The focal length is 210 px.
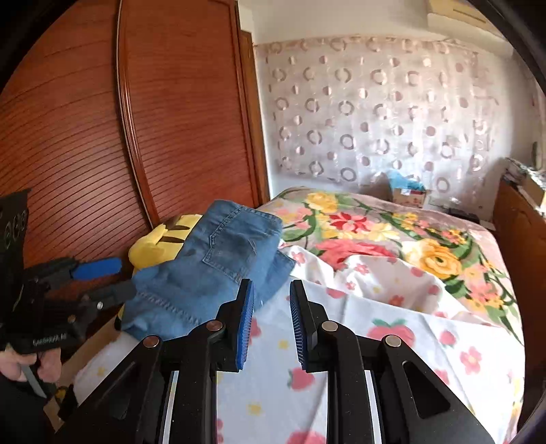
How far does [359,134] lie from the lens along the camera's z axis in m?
1.620

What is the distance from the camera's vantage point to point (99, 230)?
537 millimetres

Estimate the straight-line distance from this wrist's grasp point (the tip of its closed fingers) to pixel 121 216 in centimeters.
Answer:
72.7

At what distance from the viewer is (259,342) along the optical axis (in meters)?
0.304

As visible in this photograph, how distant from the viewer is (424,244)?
31.62 inches

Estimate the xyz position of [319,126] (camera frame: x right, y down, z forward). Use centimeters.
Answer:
(45.2, -103.3, 177.6)

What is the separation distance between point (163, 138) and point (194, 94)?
26.0cm

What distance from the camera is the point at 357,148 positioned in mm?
1703

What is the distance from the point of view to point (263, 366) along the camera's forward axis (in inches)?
10.70

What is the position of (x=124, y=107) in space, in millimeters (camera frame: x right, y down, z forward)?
(-523, -447, 496)

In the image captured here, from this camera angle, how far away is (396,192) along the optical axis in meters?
1.465

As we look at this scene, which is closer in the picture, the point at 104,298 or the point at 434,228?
the point at 104,298

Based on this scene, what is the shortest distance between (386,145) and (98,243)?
2074mm

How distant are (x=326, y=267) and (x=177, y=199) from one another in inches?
26.33

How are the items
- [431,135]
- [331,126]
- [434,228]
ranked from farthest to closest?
[331,126] > [431,135] > [434,228]

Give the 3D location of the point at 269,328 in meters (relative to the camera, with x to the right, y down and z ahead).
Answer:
(-0.006, 0.157, 0.325)

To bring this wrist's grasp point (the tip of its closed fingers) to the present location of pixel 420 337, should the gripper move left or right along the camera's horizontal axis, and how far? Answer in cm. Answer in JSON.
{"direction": "right", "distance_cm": 25.4}

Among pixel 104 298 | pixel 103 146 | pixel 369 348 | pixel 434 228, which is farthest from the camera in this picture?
pixel 434 228

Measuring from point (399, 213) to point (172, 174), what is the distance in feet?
3.921

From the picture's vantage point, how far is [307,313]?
8.8 centimetres

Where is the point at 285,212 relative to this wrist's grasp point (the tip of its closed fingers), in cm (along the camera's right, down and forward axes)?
(6.7, -15.4, 99.7)

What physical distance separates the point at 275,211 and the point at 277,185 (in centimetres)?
133.5

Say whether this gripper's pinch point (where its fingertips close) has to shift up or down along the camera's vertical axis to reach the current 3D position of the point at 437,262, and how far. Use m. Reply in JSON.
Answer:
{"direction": "down", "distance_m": 0.087}

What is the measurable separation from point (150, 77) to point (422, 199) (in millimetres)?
1932

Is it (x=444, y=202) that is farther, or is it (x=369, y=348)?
(x=444, y=202)

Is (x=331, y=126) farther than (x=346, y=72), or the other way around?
(x=331, y=126)

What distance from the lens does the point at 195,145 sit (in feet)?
2.698
